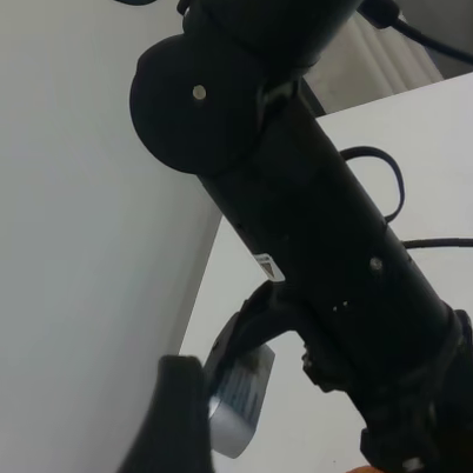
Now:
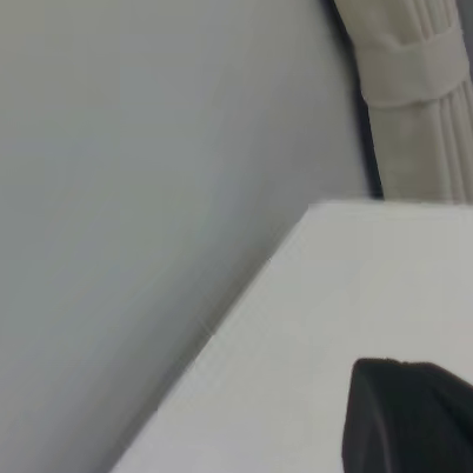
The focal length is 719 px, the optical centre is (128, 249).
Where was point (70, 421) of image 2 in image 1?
[66, 457]
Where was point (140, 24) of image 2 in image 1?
out of view
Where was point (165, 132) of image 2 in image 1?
[61, 130]
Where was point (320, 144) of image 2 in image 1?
hidden
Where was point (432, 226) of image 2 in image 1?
[361, 129]
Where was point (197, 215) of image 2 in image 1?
[127, 200]
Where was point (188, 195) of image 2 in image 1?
[110, 184]
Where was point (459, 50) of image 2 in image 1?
out of view
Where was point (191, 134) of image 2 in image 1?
[90, 122]
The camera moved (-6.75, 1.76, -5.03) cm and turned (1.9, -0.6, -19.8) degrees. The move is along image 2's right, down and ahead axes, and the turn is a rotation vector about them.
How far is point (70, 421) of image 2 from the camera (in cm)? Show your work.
In image 1: (66, 457)
Lens distortion: small
Corrected for the turn = (66, 457) rotated by (-1.9, 0.6, 19.8) degrees = (1, 450)
Parallax in x = 1 - 70 = -69 px
Pixels from centre = 1 - 128 = -127 px
Depth = (focal length * move right - pixels from centre * move ahead) / parallax = (719 * (-6.75) - (-127) * (-5.03)) / (-69) = (-4853.25 - 638.81) / (-69) = -5492.06 / (-69) = 79.6 cm
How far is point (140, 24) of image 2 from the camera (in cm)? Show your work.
In image 1: out of view, so can't triangulate
Depth by eye ~ 82.1 cm
